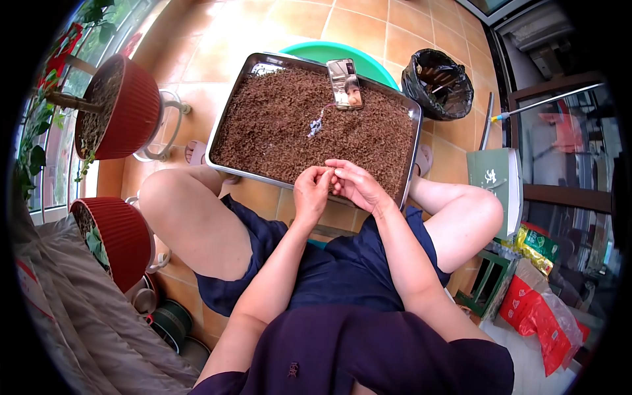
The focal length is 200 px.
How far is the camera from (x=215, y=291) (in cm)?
31.1

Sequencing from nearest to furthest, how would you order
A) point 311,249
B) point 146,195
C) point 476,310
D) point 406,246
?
point 146,195 < point 406,246 < point 311,249 < point 476,310

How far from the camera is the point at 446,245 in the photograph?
0.37 meters

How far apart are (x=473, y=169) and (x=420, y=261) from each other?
2.436 feet

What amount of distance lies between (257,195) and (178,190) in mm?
442

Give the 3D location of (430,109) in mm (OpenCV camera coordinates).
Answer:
(357, -296, 522)

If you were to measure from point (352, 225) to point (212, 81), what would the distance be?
0.86 m

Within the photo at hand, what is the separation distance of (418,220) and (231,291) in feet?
1.43

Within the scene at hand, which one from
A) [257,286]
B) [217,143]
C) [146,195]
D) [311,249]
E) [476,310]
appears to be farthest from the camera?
[476,310]

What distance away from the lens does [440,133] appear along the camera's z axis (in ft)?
2.58

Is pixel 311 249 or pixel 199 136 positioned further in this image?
pixel 199 136

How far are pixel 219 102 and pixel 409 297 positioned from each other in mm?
927

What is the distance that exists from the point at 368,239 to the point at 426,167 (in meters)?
0.48

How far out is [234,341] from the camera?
228 millimetres

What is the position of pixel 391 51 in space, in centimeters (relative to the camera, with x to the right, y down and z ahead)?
(34.1, -70.5, 70.7)

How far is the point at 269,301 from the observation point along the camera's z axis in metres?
0.32

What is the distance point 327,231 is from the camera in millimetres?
750

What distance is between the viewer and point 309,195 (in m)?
0.40

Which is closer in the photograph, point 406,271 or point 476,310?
point 406,271

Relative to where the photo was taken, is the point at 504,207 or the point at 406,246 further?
the point at 504,207

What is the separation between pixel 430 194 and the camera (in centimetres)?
51.0

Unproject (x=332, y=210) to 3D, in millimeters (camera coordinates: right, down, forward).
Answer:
(52, 27, 729)

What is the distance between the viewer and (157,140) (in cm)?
64.8
